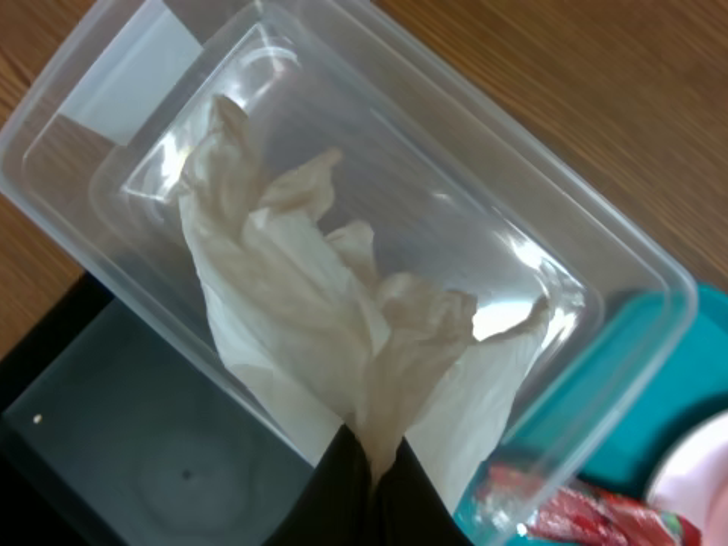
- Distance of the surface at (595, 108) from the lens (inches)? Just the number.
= 13.2
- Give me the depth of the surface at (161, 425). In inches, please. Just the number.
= 13.5
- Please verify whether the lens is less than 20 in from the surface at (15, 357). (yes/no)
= yes
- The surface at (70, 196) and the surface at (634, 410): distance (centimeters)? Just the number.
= 40.3
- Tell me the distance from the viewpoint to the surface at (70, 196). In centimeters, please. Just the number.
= 32.6
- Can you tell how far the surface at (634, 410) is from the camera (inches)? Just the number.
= 12.9
